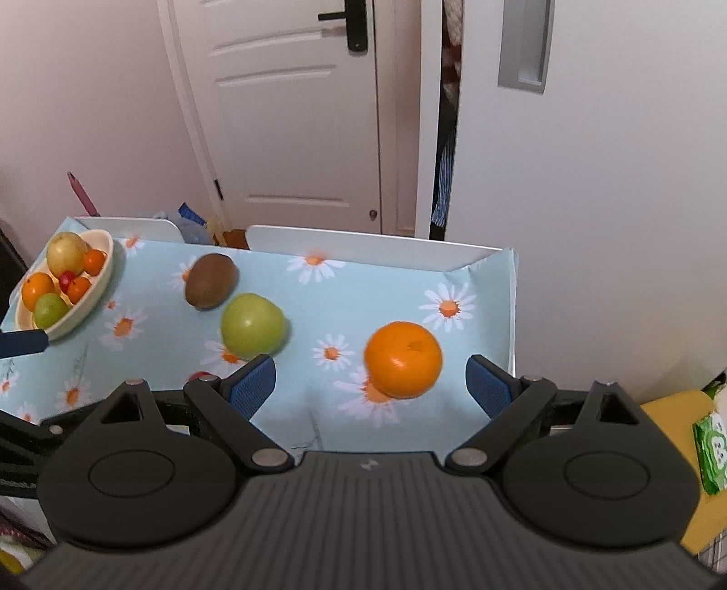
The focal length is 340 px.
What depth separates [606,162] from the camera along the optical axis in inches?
10.87

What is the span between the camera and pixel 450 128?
30.7cm

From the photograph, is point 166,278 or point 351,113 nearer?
point 166,278

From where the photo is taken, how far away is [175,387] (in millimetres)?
266

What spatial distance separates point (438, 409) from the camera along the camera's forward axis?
0.822 feet

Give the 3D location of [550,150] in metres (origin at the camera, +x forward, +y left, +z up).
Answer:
(0.289, -0.185, 0.137)

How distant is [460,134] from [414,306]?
6.93 inches

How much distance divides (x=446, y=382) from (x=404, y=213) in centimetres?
116.1

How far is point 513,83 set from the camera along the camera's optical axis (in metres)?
0.25

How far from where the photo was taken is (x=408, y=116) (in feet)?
3.42

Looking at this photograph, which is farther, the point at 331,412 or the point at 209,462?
the point at 331,412

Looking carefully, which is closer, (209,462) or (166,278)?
(209,462)

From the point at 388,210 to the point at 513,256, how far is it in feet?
3.70

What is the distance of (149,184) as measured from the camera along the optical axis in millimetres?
1078

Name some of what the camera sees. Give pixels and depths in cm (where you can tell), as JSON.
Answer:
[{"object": "green packet", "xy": [711, 443]}, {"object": "orange", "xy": [403, 359], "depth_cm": 23.8}, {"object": "apple", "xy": [252, 325], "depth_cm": 25.8}]

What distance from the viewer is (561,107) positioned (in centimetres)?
25.2

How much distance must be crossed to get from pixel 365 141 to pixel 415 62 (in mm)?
348

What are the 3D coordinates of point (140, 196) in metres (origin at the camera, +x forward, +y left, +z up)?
(1.046, 0.865, 0.338)
